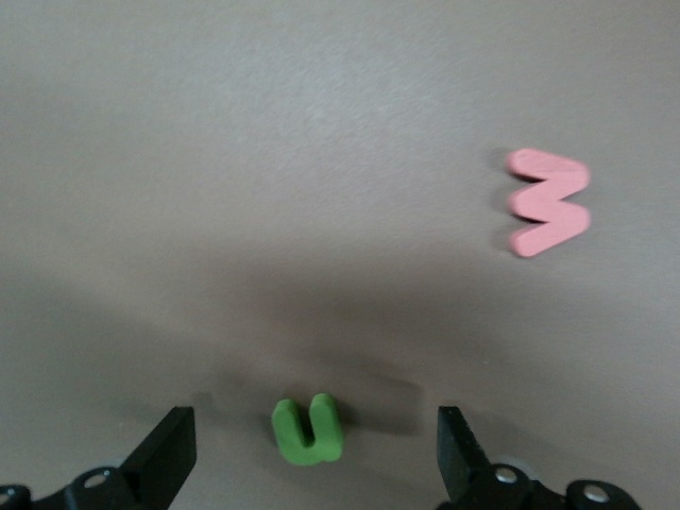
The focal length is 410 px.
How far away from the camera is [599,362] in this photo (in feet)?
0.49

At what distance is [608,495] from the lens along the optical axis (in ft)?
0.30

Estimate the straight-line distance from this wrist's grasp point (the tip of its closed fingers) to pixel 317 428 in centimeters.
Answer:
1.2

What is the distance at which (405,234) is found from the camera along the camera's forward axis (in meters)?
0.15

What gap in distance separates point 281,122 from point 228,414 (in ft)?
0.37

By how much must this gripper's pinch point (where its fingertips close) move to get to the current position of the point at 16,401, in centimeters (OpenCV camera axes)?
(-12.2, -0.5, 0.1)

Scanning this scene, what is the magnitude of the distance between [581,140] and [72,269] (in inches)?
7.47

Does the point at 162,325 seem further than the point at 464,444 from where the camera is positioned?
Yes

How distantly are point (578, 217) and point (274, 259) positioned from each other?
0.10 meters

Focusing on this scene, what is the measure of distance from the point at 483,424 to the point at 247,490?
9.8cm

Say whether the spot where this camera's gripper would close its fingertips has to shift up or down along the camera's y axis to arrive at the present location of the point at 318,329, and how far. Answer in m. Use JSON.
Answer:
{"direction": "up", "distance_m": 0.036}

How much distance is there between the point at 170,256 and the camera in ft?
0.50

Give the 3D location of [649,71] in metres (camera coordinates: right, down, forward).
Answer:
(0.100, -0.062, 0.134)

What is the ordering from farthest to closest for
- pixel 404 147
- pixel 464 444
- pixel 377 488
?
1. pixel 377 488
2. pixel 404 147
3. pixel 464 444

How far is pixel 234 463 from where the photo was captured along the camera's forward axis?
0.16m

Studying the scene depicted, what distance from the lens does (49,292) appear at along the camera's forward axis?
6.20 inches

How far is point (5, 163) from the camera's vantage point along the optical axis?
0.15 metres

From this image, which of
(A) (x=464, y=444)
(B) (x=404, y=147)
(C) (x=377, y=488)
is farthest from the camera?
(C) (x=377, y=488)

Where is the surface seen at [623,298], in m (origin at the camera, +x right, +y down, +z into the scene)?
(0.100, 0.014, 0.145)

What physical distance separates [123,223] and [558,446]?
0.602 feet

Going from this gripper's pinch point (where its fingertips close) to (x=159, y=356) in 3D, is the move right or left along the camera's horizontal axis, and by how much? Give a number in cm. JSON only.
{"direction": "left", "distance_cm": 6.1}

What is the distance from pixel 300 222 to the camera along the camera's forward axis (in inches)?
5.82

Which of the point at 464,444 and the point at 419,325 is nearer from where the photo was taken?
the point at 464,444

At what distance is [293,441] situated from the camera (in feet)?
0.50

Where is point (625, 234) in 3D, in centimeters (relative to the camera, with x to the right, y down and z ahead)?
(9.8, -0.9, 14.2)

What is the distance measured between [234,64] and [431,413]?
14.5cm
